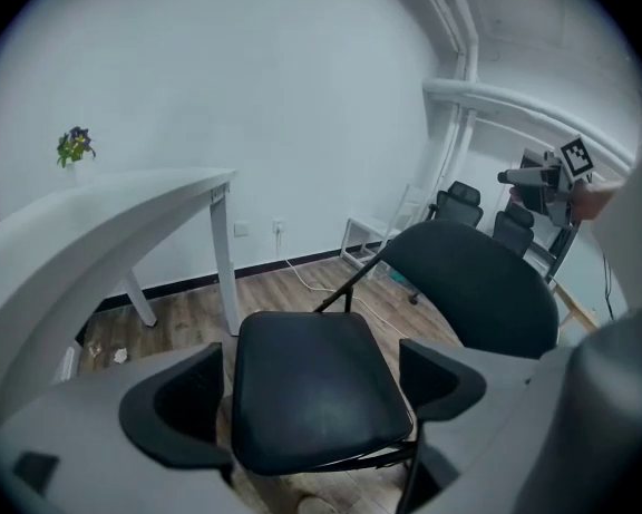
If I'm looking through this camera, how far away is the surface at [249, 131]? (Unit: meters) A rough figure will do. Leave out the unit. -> 0.71
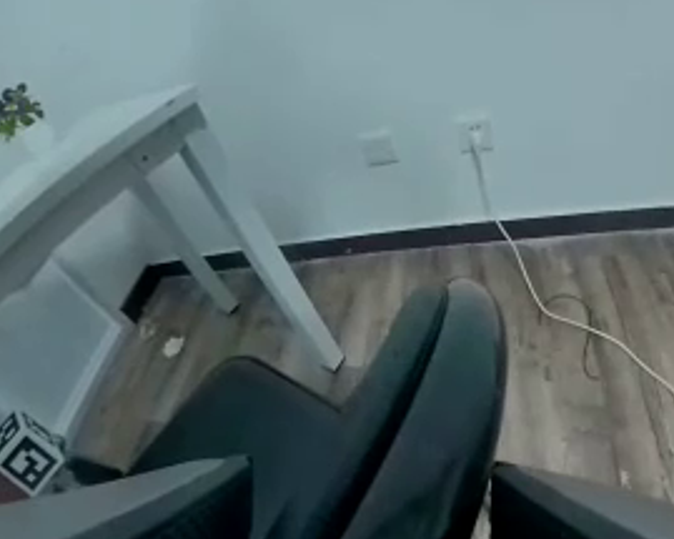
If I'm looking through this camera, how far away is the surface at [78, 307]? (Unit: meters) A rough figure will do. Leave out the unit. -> 1.31
